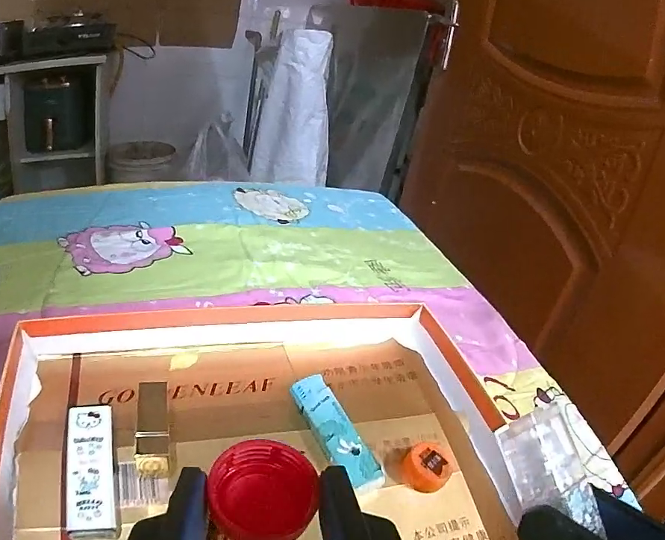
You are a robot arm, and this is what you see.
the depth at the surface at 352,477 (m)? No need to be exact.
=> 0.23 m
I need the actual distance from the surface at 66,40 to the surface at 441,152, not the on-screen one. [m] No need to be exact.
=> 1.19 m
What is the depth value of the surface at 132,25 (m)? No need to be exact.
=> 1.64 m
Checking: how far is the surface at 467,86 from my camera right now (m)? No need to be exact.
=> 0.93 m
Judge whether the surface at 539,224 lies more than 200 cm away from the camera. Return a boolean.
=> false
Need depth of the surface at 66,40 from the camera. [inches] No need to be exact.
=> 46 in
